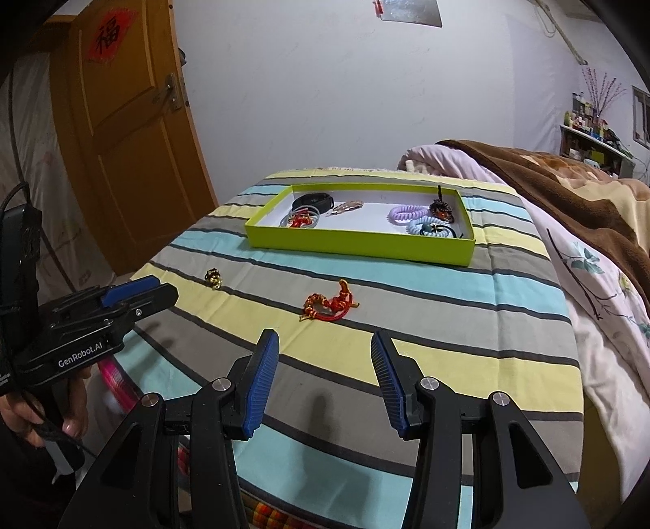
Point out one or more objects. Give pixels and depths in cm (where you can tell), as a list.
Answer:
- lime-green tray [357,244]: 27.0 cm
- wooden door [122,142]

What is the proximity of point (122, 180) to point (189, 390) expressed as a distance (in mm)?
1378

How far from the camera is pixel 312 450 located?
0.130 m

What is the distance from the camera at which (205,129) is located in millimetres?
1127

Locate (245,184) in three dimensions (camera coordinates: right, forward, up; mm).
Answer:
(-464, 1370, 527)

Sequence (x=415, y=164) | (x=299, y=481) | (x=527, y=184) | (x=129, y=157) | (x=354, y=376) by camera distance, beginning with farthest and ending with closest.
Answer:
(x=129, y=157), (x=415, y=164), (x=527, y=184), (x=354, y=376), (x=299, y=481)

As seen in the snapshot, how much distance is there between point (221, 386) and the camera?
7.5 centimetres

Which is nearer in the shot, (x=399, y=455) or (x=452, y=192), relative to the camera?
(x=399, y=455)

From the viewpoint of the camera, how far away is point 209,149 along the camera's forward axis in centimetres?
120.7

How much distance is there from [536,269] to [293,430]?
296 mm

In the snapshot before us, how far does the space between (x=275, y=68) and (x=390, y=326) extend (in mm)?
1378

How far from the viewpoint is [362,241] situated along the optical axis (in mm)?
266

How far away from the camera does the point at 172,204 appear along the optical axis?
3.500 ft

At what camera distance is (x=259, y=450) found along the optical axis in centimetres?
13.1

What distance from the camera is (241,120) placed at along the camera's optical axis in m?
1.130

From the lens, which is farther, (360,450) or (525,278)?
(525,278)

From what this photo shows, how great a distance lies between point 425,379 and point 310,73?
142.3cm

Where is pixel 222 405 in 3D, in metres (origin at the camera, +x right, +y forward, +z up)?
(-0.033, 0.069, -0.043)
